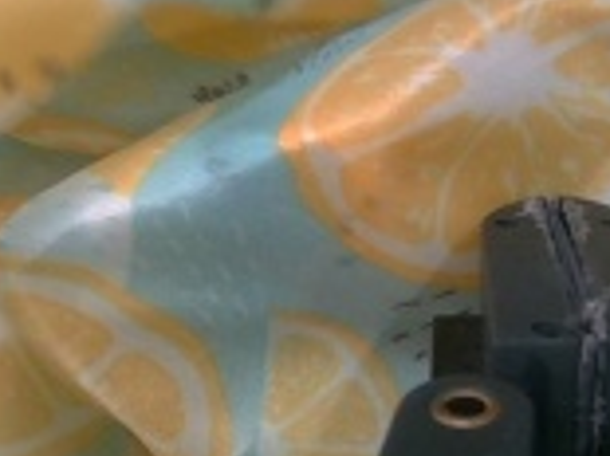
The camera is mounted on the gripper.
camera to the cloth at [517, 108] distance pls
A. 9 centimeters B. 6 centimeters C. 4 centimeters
A.
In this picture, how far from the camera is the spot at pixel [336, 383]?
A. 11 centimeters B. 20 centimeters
A.
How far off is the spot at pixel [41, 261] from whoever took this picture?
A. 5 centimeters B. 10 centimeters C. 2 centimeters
B.
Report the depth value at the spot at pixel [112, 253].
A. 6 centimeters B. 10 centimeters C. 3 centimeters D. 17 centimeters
B.
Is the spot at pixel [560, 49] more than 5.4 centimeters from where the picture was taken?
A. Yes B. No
A.
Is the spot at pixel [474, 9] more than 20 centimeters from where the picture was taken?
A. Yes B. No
B.
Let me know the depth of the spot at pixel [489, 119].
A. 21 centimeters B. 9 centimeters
B.
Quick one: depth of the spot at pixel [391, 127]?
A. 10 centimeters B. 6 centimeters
A.
